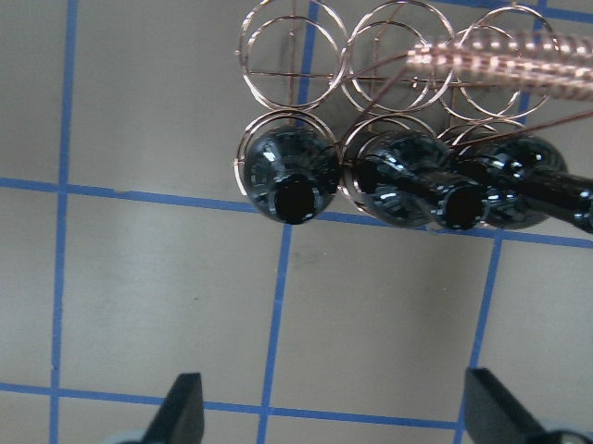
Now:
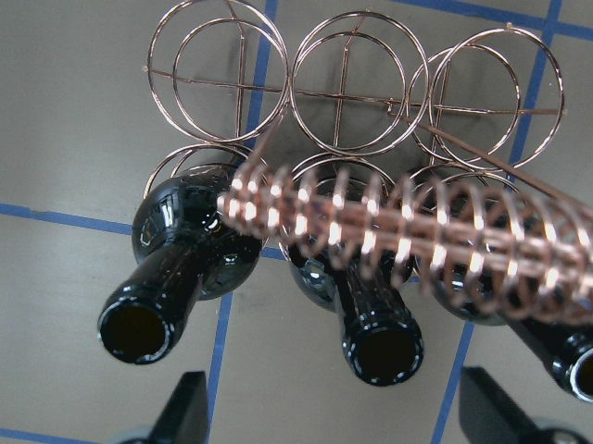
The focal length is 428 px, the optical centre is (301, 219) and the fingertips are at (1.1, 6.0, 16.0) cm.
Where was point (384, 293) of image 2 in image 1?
[453, 176]
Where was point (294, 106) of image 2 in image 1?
[347, 80]
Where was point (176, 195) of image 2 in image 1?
[272, 142]
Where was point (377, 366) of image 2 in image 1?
[459, 214]
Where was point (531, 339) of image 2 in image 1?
[554, 209]
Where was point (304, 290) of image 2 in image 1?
[378, 213]
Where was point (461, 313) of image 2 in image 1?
[496, 221]
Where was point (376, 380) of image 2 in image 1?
[458, 226]
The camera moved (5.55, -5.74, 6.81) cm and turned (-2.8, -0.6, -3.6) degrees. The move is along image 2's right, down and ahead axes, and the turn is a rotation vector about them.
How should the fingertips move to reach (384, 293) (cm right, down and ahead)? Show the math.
Match in image 1: (453, 176)
Lens distortion: small
Corrected for the turn = (453, 176) rotated by (2.8, 0.6, 3.6) degrees = (462, 164)
Disparity in y = 164 − 293 = -129 px
Pixels from centre = 164 − 219 = -55 px
Depth = (focal length × move down − pixels from centre × move ahead) / disparity = (428 × (-5.74) − (-55) × 6.81) / (-129) = (-2456.72 − (-374.55)) / (-129) = -2082.17 / (-129) = 16.1 cm
Right of the camera = (x − centre x) × depth / focal length = (384 − 301) × 16.1 / 428 = 3.1 cm
Down from the camera = (y − centre y) × depth / focal length = (293 − 219) × 16.1 / 428 = 2.8 cm
Offset = (right, down, depth) − fingertips = (3.1, 2.8, 16.1) − (1.1, 6.0, 16.0) = (2.0, -3.2, 0.1) cm
If I closed now, would that point be between the fingertips? no
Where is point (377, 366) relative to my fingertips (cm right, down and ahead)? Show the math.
Match in image 1: (459, 214)
Lens distortion: small
Corrected for the turn = (459, 214) rotated by (2.8, 0.6, 3.6) degrees = (465, 203)
Disparity in y = 203 − 366 = -163 px
Pixels from centre = 203 − 219 = -16 px
Depth = (focal length × move down − pixels from centre × move ahead) / disparity = (428 × (-5.74) − (-16) × 6.81) / (-163) = (-2456.72 − (-108.96)) / (-163) = -2347.76 / (-163) = 14.4 cm
Right of the camera = (x − centre x) × depth / focal length = (377 − 301) × 14.4 / 428 = 2.6 cm
Down from the camera = (y − centre y) × depth / focal length = (366 − 219) × 14.4 / 428 = 4.9 cm
Offset = (right, down, depth) − fingertips = (2.6, 4.9, 14.4) − (1.1, 6.0, 16.0) = (1.5, -1.1, -1.6) cm
If I closed now, would that point be between the fingertips? maybe
